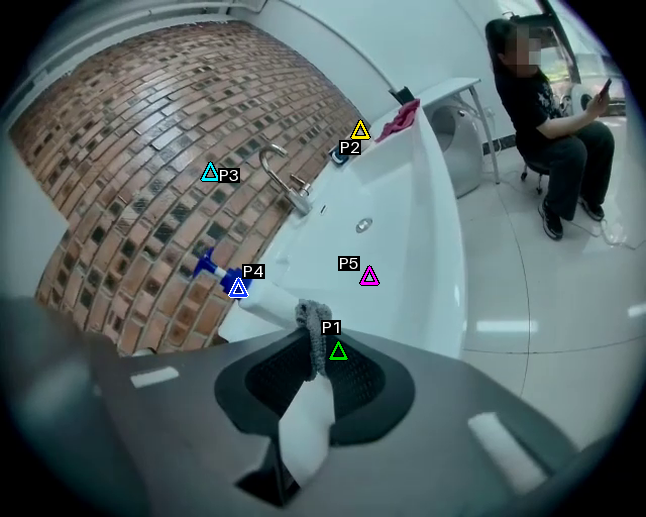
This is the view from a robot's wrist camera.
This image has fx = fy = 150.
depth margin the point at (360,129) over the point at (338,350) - 96.0 cm
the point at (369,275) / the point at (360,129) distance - 129.4 cm
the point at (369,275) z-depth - 38.5 cm
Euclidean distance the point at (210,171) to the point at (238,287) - 49.8 cm
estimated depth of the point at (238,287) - 13.8 cm
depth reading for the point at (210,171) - 40.7 cm
